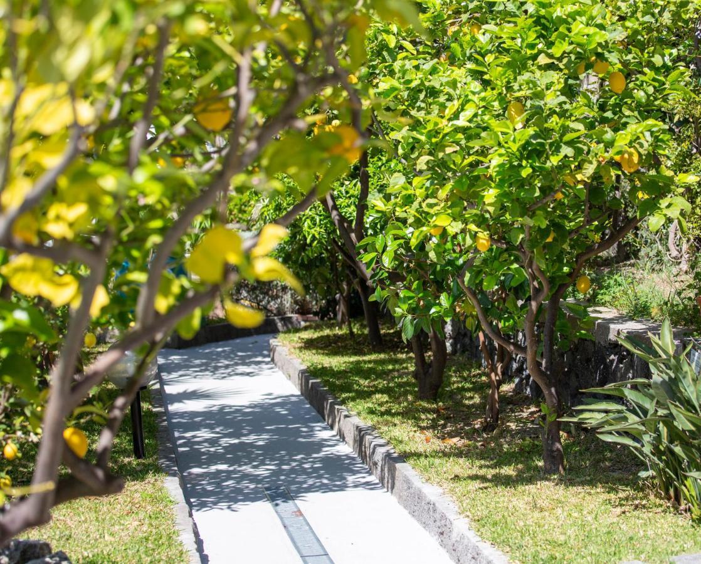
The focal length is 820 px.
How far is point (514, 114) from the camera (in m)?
4.543
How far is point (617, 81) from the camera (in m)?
4.441
